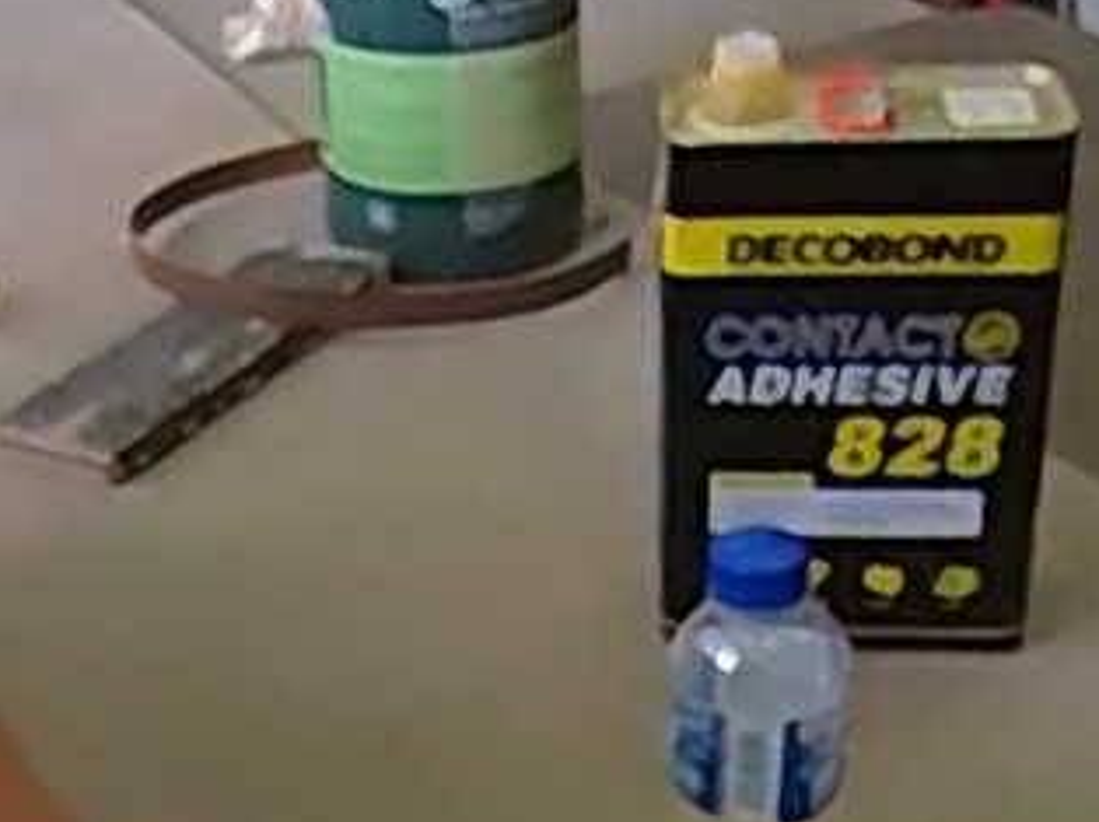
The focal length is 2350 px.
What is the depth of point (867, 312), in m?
0.995
